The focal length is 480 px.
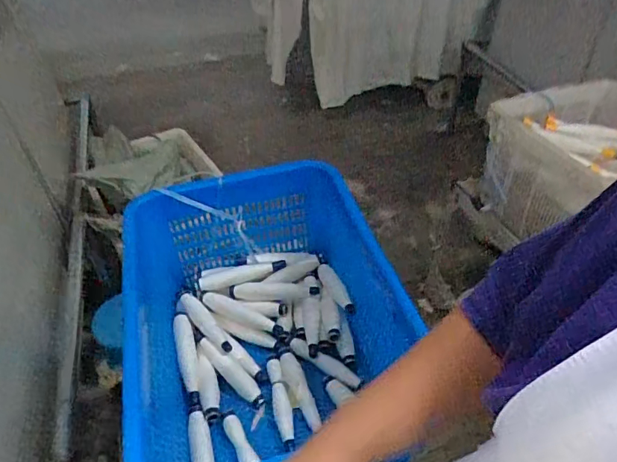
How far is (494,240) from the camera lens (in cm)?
139.1

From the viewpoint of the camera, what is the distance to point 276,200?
1023 mm

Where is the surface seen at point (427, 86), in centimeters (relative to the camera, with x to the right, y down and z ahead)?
(69.9, -84.6, 278.6)

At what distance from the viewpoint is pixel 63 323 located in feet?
4.53

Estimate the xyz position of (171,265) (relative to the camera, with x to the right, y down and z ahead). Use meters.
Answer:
(-0.305, 0.077, 1.070)

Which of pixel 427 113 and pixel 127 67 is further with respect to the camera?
pixel 427 113

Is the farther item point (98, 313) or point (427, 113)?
point (427, 113)

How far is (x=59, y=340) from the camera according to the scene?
4.479 feet

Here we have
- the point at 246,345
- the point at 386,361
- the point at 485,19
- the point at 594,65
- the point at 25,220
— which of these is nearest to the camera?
the point at 386,361

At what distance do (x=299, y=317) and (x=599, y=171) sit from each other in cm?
71.4

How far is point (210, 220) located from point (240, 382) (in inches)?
13.29

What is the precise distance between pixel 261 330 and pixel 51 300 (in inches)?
28.27

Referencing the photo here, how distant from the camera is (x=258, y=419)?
89.0 centimetres

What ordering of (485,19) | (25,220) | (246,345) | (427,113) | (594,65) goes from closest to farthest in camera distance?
1. (246,345)
2. (594,65)
3. (25,220)
4. (485,19)
5. (427,113)

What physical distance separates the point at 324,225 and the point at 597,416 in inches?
35.11

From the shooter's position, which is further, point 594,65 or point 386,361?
point 594,65

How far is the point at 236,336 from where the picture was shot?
101.0cm

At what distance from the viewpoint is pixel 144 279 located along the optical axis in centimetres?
106.5

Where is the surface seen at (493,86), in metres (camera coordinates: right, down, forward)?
(0.963, -0.755, 2.469)

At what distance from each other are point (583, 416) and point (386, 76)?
246.6 cm

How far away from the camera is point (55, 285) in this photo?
1366mm

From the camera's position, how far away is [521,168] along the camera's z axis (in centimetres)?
116.6

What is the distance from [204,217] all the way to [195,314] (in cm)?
20.7
